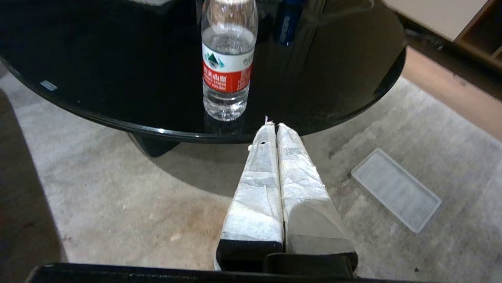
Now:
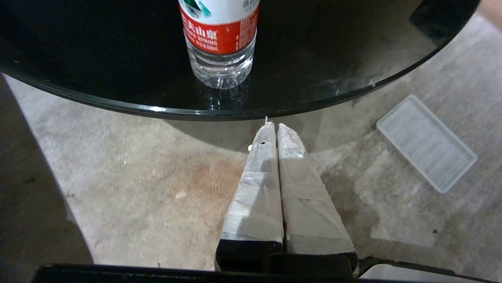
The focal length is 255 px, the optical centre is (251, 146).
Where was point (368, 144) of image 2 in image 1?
[345, 190]
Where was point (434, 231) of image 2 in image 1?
[416, 269]
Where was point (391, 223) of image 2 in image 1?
[374, 262]
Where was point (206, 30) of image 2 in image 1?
[220, 76]
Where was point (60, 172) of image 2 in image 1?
[61, 216]
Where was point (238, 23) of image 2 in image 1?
[240, 72]
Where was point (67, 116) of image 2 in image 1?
[74, 165]
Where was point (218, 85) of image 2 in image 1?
[222, 117]
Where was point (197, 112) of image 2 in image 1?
[207, 135]
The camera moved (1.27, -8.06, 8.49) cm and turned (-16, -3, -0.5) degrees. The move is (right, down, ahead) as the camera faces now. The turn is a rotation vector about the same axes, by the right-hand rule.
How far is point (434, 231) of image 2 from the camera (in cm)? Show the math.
Same point in image 1: (416, 269)
Lens distortion: small
Corrected for the turn = (416, 269) rotated by (16, 3, 0.5) degrees = (419, 194)
Shift in y = 194 − 231 = -37 px
Pixels from centre = 194 − 146 = 48 px
Depth = (focal length × move down − pixels from centre × move ahead) / shift = (255 × (-8.06) − 48 × 8.49) / (-37) = (-2055.3 − 407.52) / (-37) = -2462.82 / (-37) = 66.6 cm
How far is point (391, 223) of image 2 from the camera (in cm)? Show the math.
Same point in image 1: (374, 262)
Lens distortion: small
Corrected for the turn = (374, 262) rotated by (16, 3, 0.5) degrees = (379, 187)
Shift in y = 187 − 223 = -36 px
Pixels from centre = 187 − 146 = 41 px
Depth = (focal length × move down − pixels from centre × move ahead) / shift = (255 × (-8.06) − 41 × 8.49) / (-36) = (-2055.3 − 348.09) / (-36) = -2403.39 / (-36) = 66.8 cm
